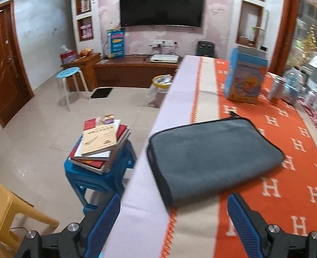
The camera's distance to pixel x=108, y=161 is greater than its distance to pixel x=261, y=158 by 31.2 centimeters.
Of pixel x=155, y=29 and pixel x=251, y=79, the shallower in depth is pixel x=251, y=79.
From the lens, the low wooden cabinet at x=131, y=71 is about 205.9 centimeters away.
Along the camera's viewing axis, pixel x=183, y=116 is 44.2 centimeters out.
